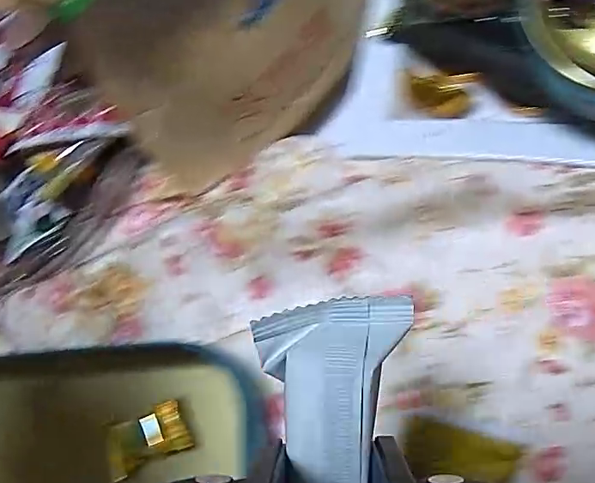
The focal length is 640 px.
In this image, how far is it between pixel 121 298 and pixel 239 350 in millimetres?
79

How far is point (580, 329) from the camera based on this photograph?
24.6 cm

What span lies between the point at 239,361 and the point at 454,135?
141mm

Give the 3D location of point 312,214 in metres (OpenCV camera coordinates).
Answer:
(0.006, -0.012, 0.287)

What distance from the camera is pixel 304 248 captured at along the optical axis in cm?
29.6

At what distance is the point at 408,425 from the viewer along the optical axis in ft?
0.839

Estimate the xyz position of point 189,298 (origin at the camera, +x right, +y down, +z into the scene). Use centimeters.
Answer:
(-5.4, 2.8, 31.5)

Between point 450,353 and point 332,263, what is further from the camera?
point 332,263

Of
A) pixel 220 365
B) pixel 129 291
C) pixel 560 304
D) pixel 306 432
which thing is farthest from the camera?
pixel 129 291

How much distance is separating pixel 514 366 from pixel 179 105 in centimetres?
19.8

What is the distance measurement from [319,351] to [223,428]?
6.45 inches

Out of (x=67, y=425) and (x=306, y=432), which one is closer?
(x=306, y=432)

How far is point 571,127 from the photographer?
0.263m

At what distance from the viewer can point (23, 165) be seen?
0.363 m

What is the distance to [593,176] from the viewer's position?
0.248 m

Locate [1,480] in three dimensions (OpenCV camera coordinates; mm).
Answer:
(-165, 128, 307)

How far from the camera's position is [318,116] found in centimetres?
32.0

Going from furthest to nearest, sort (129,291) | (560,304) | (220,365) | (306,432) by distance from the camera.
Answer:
(129,291) → (220,365) → (560,304) → (306,432)

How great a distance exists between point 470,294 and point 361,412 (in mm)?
158

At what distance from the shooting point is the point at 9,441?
31.8cm

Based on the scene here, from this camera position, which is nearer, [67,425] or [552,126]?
[552,126]

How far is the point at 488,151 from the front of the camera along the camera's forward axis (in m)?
0.272

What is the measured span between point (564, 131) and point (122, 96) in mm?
208
